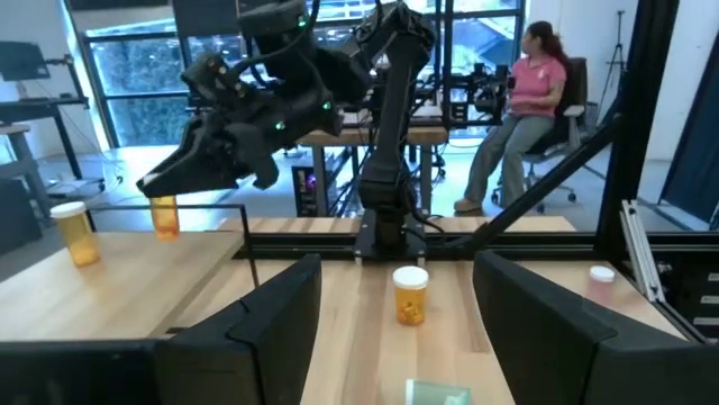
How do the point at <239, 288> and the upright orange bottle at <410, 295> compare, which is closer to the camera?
upright orange bottle at <410, 295>
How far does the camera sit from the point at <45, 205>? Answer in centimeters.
297.7
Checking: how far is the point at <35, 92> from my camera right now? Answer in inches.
134.7
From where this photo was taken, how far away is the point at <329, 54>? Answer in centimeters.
38.5
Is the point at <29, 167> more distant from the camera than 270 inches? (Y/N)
N.
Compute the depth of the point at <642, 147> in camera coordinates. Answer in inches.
20.9
